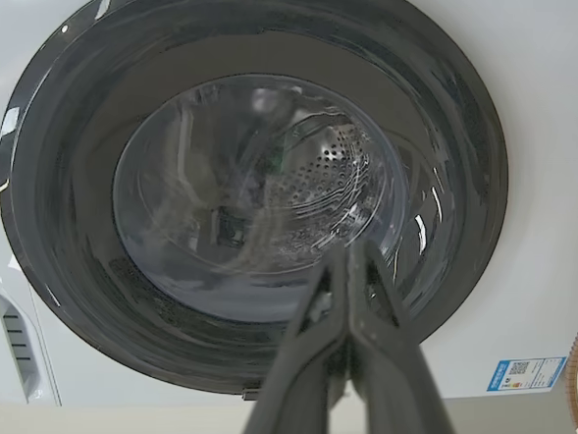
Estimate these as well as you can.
How far is the spot at [235, 394] to the spot at [544, 294], in inches? Round it. Number only.
16
How far from the camera would you say the spot at [544, 294] is, in inches? Round it. Number only.
23
Checking: how far is the spot at [458, 190] from my camera right now, in inches? Round it. Number only.
18
